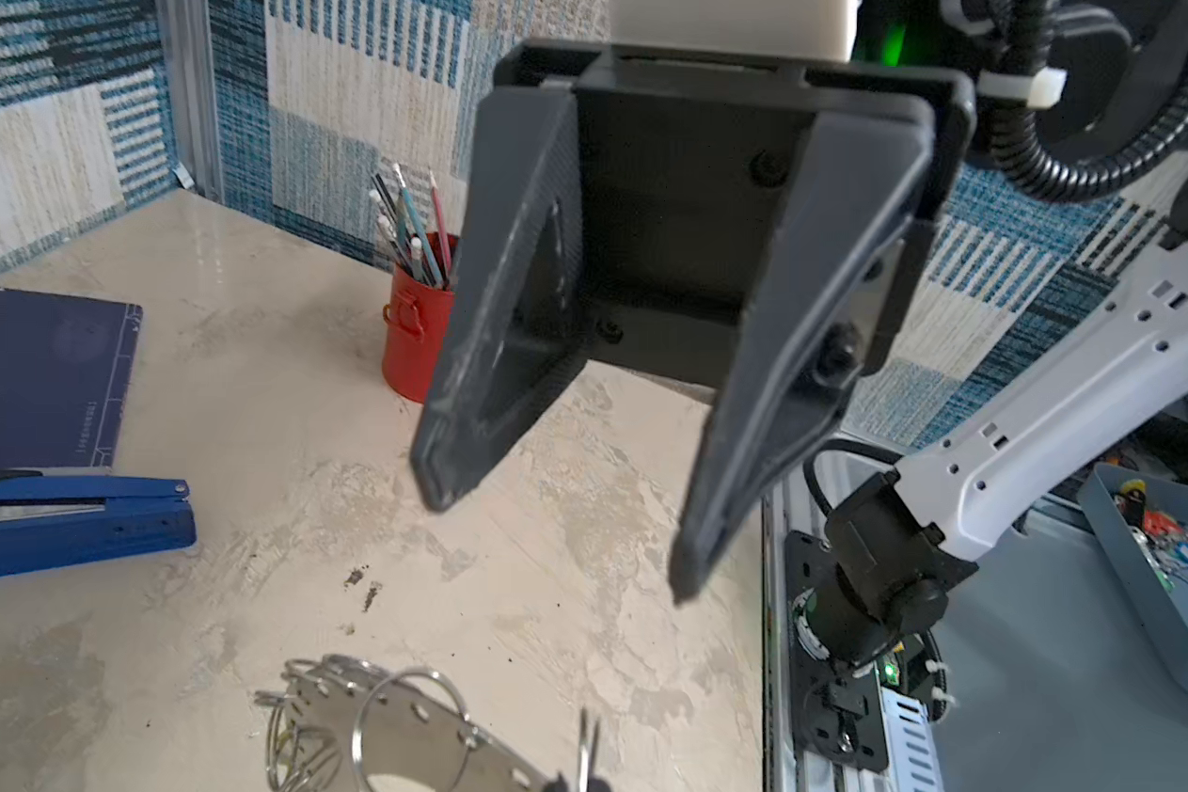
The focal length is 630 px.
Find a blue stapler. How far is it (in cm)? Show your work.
Position in the image: (9, 521)
Edge pixels: (17, 470), (33, 570)
Span in the image = √((33 − 17)² + (570 − 470)²) = 101 px
Real span ≈ 6.0 cm
Depth = focal length × real span ÷ span in the image = 630 × 6.0 ÷ 101 = 37.4 cm
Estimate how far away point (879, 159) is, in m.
0.109
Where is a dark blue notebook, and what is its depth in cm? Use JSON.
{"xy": [3, 391], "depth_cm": 45.4}
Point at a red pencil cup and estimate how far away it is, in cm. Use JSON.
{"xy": [417, 313], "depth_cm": 52.8}
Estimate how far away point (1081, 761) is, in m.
0.515
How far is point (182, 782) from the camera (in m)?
0.335
